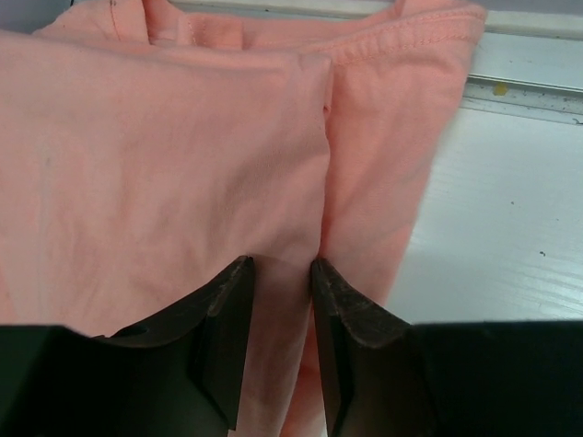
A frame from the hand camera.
How far is the surface at x=570, y=297 from me, looking through this camera? No need to be exact. Don't use digits. Answer: Thirteen centimetres
Which is farther away in this picture, the surface at x=433, y=358 or the surface at x=262, y=12? Answer: The surface at x=262, y=12
What depth does the camera see the surface at x=235, y=52 at? No need to be exact. Don't use digits. Answer: Fifteen centimetres
Need the farther of the surface at x=224, y=180 and the surface at x=338, y=376 from the camera. Answer: The surface at x=224, y=180
Find the distance between the surface at x=339, y=371 and the camera. No need to be exact. Don't use digits. Answer: Seven centimetres
